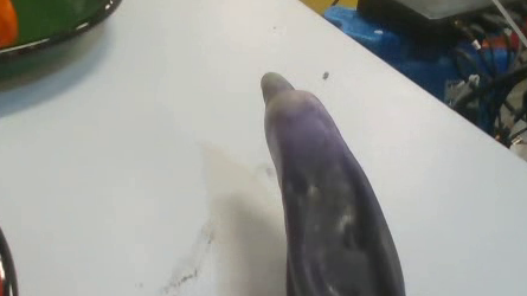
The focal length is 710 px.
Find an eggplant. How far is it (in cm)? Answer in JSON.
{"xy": [342, 284], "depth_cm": 17.9}
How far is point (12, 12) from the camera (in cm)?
38.3
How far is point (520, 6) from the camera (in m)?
0.993
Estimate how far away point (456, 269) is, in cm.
28.7
